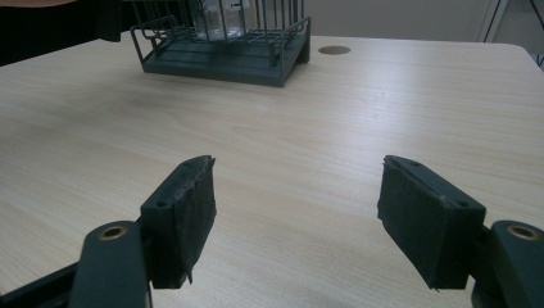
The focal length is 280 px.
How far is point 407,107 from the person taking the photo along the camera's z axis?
0.27 metres

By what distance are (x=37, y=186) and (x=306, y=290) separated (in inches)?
8.40

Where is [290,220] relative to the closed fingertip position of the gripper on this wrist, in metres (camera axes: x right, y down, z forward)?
(0.003, 0.034, 0.057)

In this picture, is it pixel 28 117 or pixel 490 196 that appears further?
pixel 28 117

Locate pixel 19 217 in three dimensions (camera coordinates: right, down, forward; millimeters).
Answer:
(-169, 43, 186)

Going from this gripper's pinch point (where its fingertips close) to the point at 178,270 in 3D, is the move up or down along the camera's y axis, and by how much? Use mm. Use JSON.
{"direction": "down", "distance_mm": 23}

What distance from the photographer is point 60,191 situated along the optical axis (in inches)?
8.05

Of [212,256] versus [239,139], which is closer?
[212,256]

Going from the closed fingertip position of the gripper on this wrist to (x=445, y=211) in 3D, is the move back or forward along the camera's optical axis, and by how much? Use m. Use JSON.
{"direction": "back", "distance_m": 0.045}

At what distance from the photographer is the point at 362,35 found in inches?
65.54

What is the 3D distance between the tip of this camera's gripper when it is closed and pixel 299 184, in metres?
0.08

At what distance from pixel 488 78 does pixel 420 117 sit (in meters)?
0.13

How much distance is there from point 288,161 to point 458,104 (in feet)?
0.61

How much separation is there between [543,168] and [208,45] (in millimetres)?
383

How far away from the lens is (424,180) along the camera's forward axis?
0.259ft

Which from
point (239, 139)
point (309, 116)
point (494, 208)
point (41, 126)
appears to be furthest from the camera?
point (41, 126)

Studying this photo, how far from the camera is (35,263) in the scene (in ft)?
0.51

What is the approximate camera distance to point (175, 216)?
67 millimetres

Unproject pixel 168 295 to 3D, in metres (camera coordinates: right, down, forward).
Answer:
(-0.050, 0.069, 0.135)

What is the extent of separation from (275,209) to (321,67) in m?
0.26

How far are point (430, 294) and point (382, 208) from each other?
0.207 ft

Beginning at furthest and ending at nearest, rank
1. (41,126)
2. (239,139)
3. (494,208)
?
(41,126) → (239,139) → (494,208)

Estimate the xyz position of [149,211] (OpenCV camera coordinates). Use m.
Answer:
(-0.029, 0.014, 0.066)

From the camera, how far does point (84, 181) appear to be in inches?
8.38

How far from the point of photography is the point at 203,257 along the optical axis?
0.15 metres

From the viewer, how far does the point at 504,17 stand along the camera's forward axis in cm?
132.6

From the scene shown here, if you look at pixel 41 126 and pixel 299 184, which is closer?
pixel 299 184
